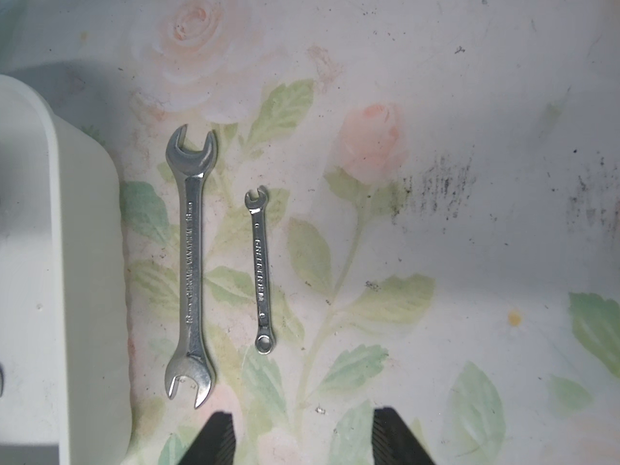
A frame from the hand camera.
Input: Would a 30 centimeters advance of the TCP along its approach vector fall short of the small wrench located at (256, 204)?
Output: no
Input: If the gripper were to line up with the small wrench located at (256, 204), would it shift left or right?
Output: left
